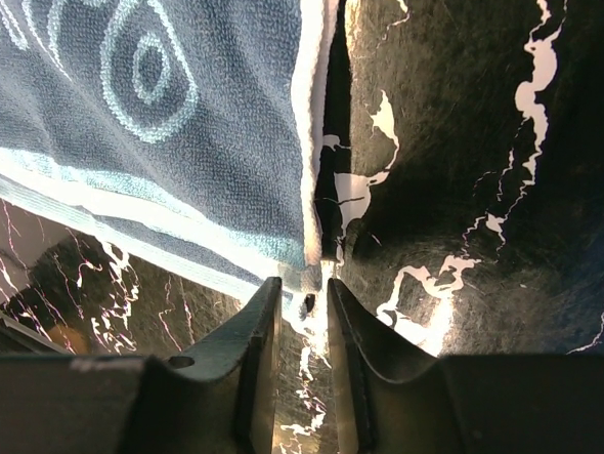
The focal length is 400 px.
Between the surface at x=553, y=56 and the surface at x=230, y=118, the one lying at greater depth is the surface at x=230, y=118.
The photo places the surface at x=566, y=332 at a depth of 12.6cm.
The difference in camera distance, the surface at x=312, y=413 minus the surface at x=244, y=184, is 8.6cm.
Seen from the camera, the surface at x=25, y=436 lies at a depth of 3.0cm.
The distance between the lens and the surface at x=479, y=327 is 14.1cm.
